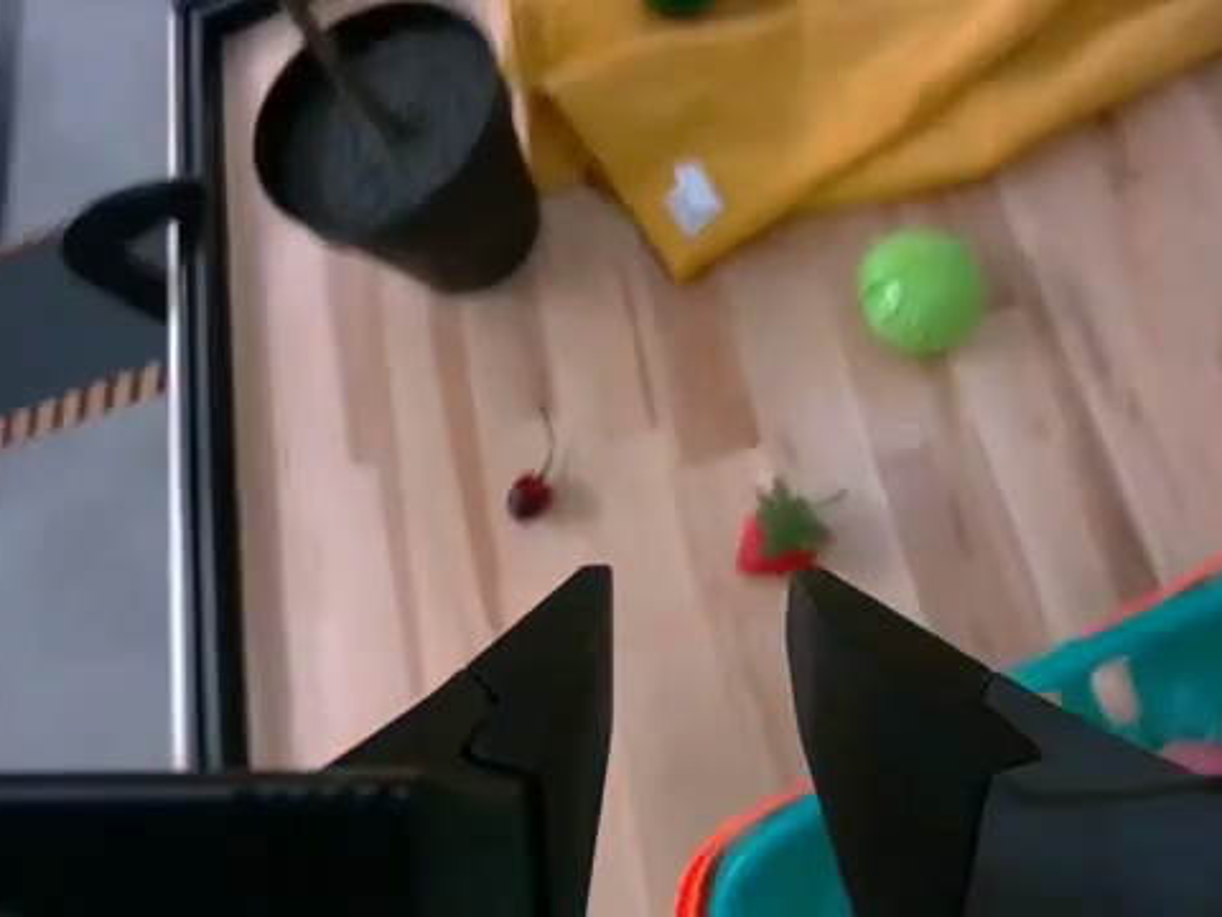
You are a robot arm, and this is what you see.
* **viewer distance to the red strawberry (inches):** 12.9
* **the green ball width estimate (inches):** 2.0
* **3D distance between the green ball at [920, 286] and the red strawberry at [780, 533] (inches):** 4.5
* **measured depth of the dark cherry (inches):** 14.8
